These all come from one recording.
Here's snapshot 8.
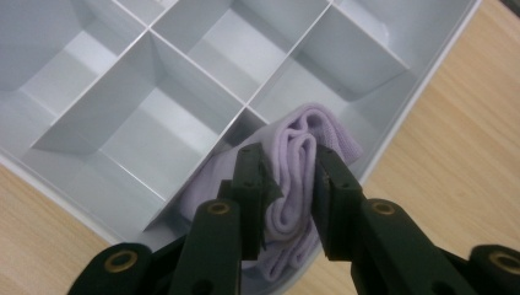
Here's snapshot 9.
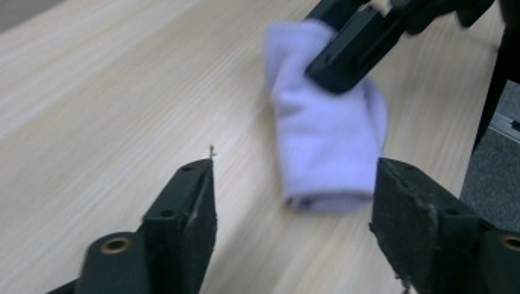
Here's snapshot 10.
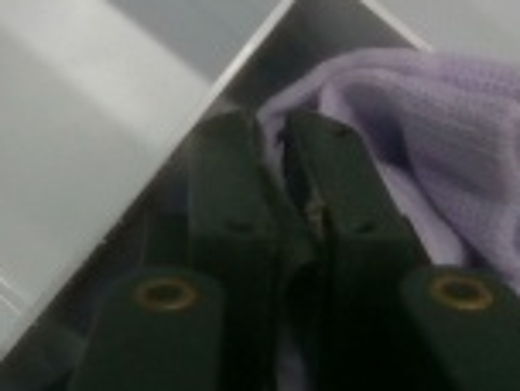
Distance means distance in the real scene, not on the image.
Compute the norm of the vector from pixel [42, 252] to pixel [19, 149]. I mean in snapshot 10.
It comes to 2.1 cm.
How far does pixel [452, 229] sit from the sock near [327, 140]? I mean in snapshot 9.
Approximately 8.3 cm.
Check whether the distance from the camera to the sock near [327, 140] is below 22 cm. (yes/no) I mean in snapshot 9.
yes
